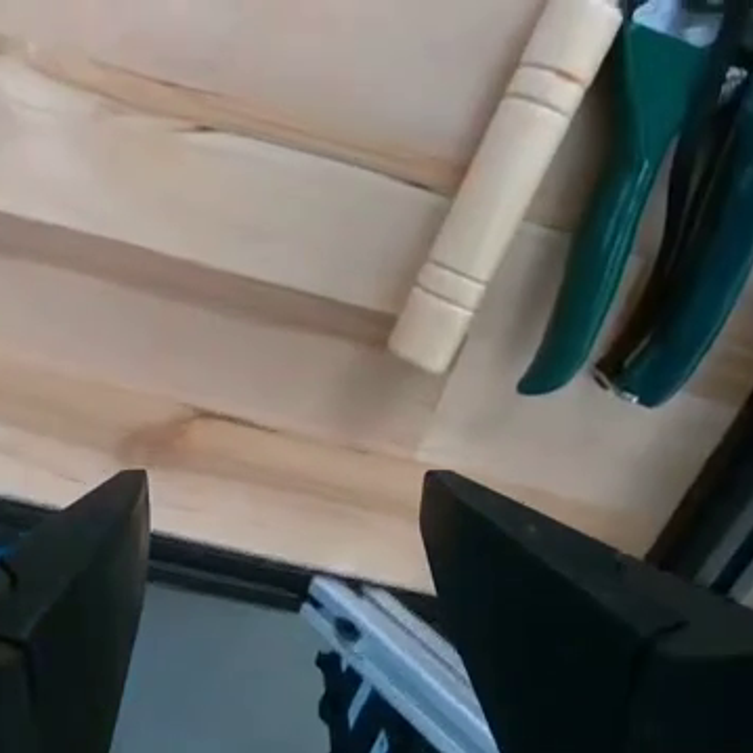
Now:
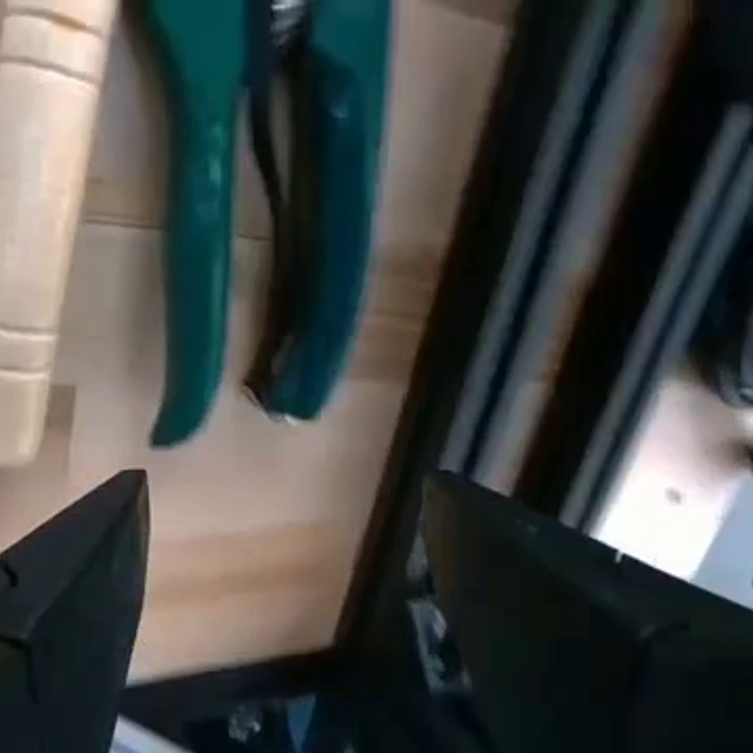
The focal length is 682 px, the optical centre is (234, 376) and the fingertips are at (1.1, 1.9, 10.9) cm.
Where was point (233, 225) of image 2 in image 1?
[630, 243]
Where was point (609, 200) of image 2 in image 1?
out of view
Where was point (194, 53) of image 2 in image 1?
[648, 103]
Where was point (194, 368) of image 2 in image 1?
[567, 341]
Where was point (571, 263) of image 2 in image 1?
out of view
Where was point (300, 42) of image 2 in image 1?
[737, 103]
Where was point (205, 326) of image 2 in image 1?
[586, 312]
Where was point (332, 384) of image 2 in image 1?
[675, 386]
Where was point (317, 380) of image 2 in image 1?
[666, 376]
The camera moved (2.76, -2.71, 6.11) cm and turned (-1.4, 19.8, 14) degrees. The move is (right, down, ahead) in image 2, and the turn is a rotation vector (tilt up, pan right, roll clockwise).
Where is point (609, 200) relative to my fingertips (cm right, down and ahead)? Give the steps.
Same point in image 1: out of view, so can't triangulate
Depth ≈ 17.1 cm
Right of the camera = (x - centre x) · depth / focal length = (609 - 234) · 17.1 / 682 = 9.4 cm
Down from the camera = (y - centre y) · depth / focal length = (200 - 376) · 17.1 / 682 = -4.4 cm
Offset = (right, down, depth) - fingertips = (9.4, -4.4, 17.1) - (1.1, 1.9, 10.9) = (8.3, -6.3, 6.2) cm
If I closed now, would that point be between the fingertips? no
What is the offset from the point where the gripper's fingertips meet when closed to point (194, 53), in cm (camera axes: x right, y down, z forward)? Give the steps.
Same point in image 1: (648, 103)
Lens distortion: small
Corrected for the turn = (648, 103) rotated by (1.4, -19.8, -14) degrees = (309, 60)
Disparity in x = 309 - 194 = 115 px
Pixels from centre = 309 - 234 = 75 px
Depth = (focal length · move right - pixels from centre · move ahead) / disparity = (682 · 2.76 - 75 · 6.11) / 115 = (1882.32 - 458.25) / 115 = 1424.07 / 115 = 12.4 cm
Right of the camera = (x - centre x) · depth / focal length = (194 - 234) · 12.4 / 682 = -0.7 cm
Down from the camera = (y - centre y) · depth / focal length = (53 - 376) · 12.4 / 682 = -5.9 cm
Offset = (right, down, depth) - fingertips = (-0.7, -5.9, 12.4) - (1.1, 1.9, 10.9) = (-1.8, -7.8, 1.5) cm
If I closed now, would that point be between the fingertips? no
